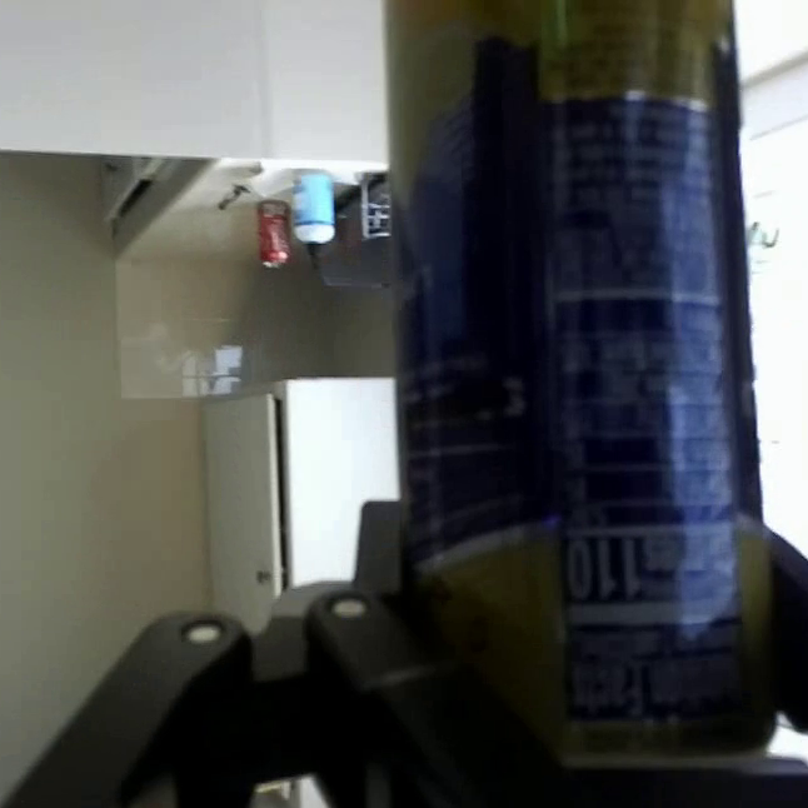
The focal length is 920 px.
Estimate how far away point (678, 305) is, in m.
0.124
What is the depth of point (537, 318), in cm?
12.4
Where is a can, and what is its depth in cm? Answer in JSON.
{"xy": [584, 542], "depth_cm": 12.2}
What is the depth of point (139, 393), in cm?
252.0
